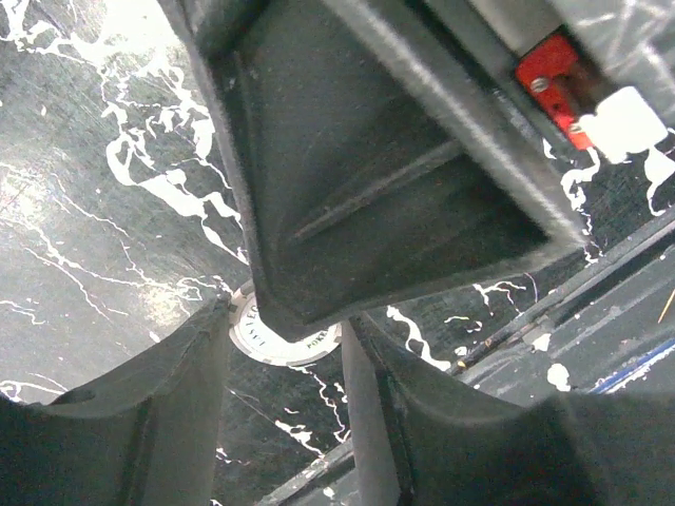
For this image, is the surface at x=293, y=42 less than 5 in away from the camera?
yep
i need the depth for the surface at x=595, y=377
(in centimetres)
~30.3 cm
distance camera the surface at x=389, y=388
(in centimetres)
~8.1 cm
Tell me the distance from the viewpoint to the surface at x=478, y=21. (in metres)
~0.072 m
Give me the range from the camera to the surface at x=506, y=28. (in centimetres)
~7.2 cm
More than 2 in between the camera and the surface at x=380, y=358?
yep
